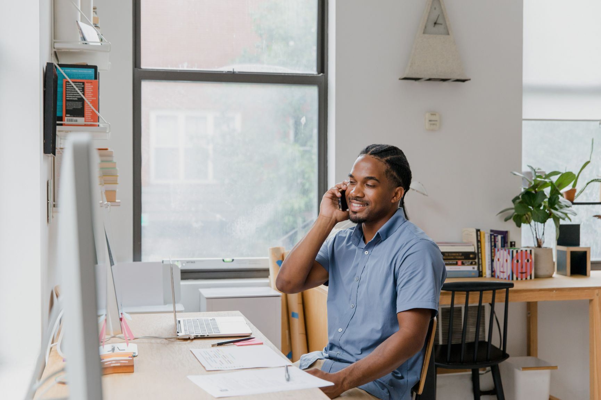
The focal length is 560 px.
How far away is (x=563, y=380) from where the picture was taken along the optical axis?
377cm

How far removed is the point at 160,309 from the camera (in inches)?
115

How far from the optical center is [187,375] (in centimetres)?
141

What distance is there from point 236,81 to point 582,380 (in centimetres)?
305

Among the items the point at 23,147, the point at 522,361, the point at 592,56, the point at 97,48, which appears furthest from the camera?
the point at 592,56

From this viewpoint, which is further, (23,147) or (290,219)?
(290,219)

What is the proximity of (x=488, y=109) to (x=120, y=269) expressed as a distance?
2.52 meters

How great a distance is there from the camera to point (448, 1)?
3646mm

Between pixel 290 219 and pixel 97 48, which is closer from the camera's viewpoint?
pixel 97 48

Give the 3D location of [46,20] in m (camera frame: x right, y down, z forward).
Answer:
(-0.94, -0.67, 2.08)

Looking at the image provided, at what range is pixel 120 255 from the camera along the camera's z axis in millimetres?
3367

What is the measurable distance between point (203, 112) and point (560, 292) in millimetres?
2363

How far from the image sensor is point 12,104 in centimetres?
185

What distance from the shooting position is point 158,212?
139 inches

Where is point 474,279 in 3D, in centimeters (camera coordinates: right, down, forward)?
(104, 47, 336)

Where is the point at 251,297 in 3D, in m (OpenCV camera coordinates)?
(-0.27, 0.55, 3.13)

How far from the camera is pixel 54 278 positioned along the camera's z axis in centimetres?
215

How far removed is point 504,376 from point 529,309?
2.10 feet

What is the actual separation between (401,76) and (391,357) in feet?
7.92

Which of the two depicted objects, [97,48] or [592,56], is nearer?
[97,48]

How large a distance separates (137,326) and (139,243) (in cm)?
155

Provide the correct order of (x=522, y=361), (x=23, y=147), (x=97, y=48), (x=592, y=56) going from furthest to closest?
(x=592, y=56) → (x=522, y=361) → (x=97, y=48) → (x=23, y=147)

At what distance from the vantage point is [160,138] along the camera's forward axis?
354 cm
